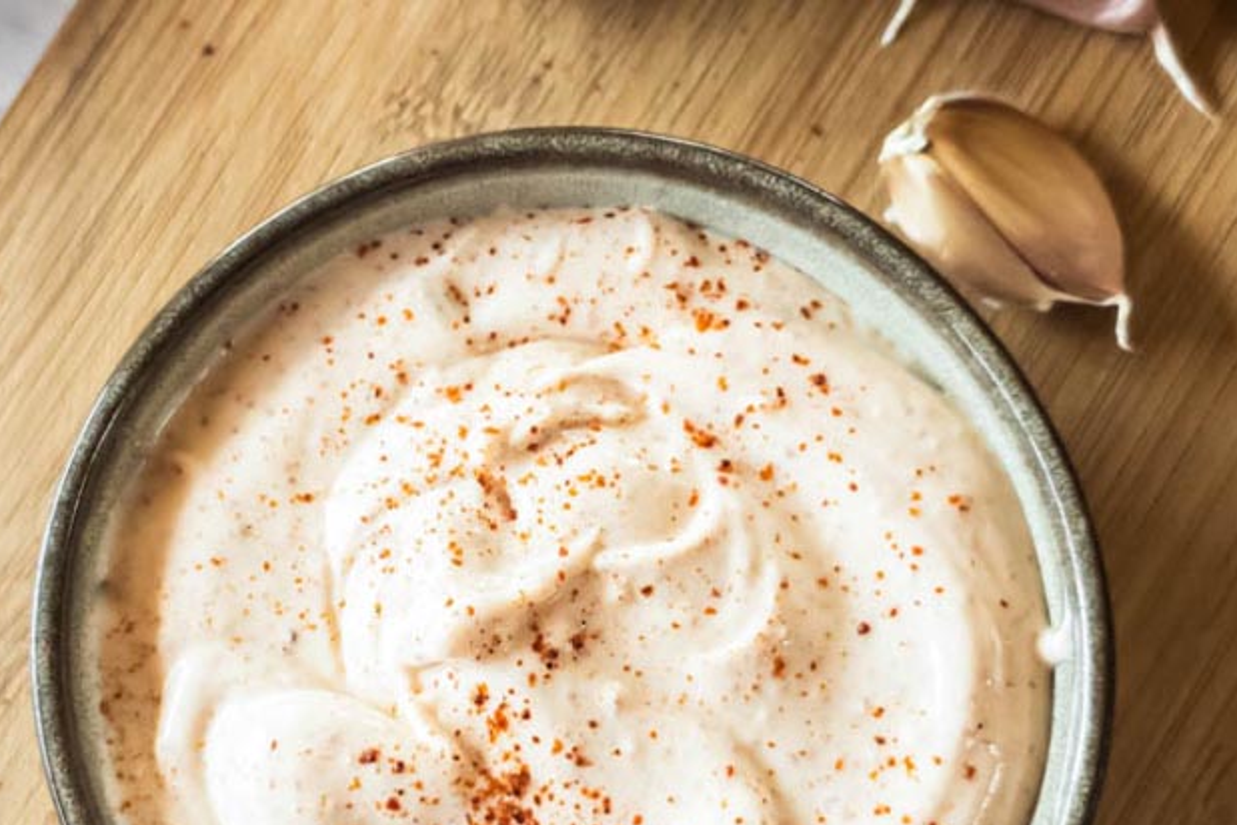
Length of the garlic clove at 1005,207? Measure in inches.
1.3 inches
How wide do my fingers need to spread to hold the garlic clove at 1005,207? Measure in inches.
0.8 inches
